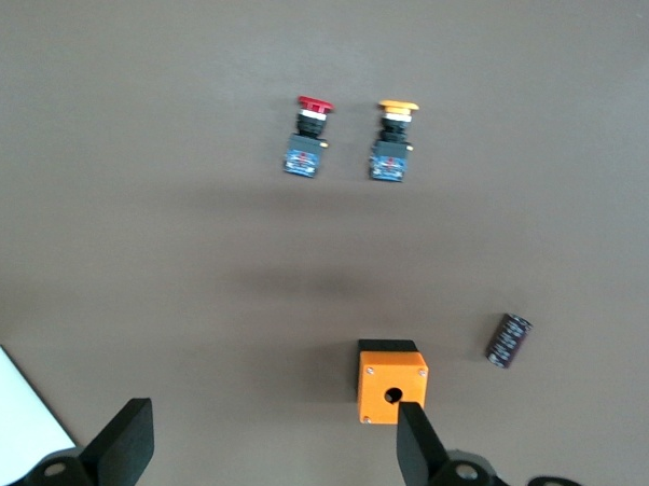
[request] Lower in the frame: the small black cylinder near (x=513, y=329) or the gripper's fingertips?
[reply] The gripper's fingertips.
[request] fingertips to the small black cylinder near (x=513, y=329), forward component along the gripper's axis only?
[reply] 32.7cm.
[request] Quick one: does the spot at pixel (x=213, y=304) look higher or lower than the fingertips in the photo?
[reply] Higher.
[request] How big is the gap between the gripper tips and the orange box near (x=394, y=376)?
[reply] 33.6cm.
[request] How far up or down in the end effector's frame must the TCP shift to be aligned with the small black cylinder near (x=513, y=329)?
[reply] Down 6.2cm.
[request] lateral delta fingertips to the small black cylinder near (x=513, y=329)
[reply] Right 26.2cm.
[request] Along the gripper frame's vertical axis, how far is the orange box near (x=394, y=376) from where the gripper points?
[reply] Down 10.7cm.
